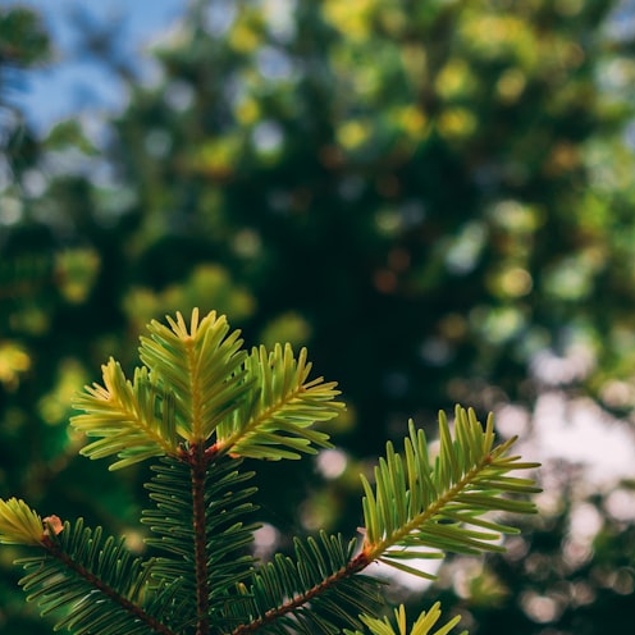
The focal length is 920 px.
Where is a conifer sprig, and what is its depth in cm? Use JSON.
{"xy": [443, 494], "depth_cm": 29.2}
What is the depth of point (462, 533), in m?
0.29
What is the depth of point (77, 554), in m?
0.31
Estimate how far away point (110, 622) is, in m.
0.31
